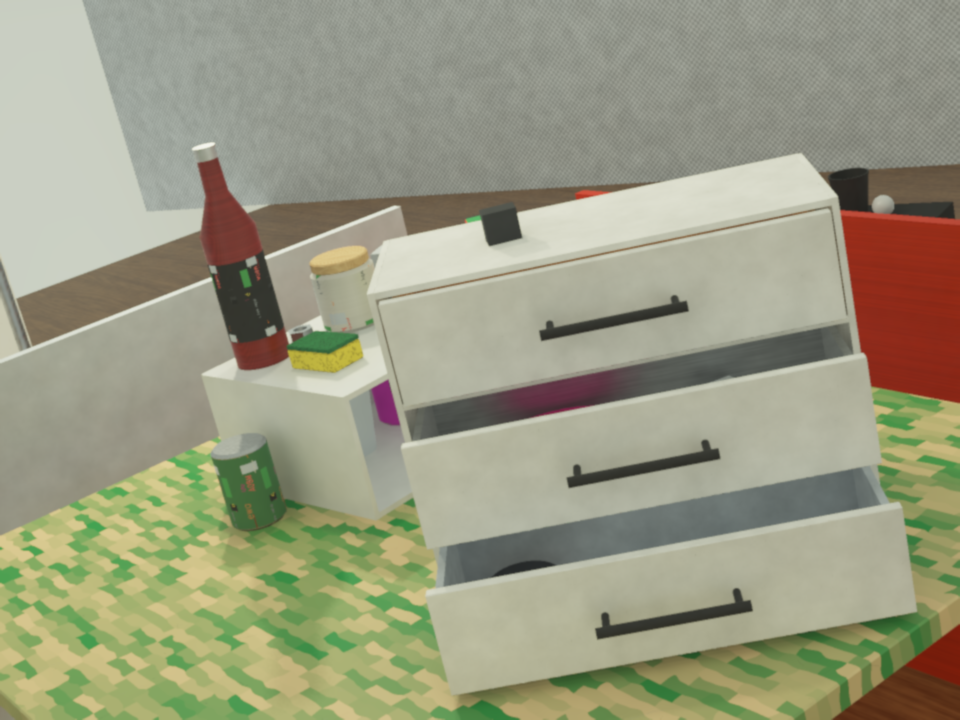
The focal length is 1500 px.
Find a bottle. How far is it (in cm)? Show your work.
Location: (239, 271)
Edges: (203, 145), (266, 366)
Size in the image = √((266 − 203)² + (366 − 145)²) = 230 px
Real size ≈ 30.3 cm
Depth = focal length × real size ÷ size in the image = 1500 × 30.3 ÷ 230 = 197.6 cm
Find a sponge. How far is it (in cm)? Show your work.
Location: (325, 351)
Edges: (288, 352), (362, 352)
Size in the image = 362 − 288 = 74 px
Real size ≈ 9.9 cm
Depth = focal length × real size ÷ size in the image = 1500 × 9.9 ÷ 74 = 200.7 cm
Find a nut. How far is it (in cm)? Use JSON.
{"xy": [299, 332], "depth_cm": 207.6}
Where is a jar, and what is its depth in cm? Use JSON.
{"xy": [343, 288], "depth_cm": 205.3}
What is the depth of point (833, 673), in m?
1.361
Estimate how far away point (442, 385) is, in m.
1.512
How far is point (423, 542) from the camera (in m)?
1.803
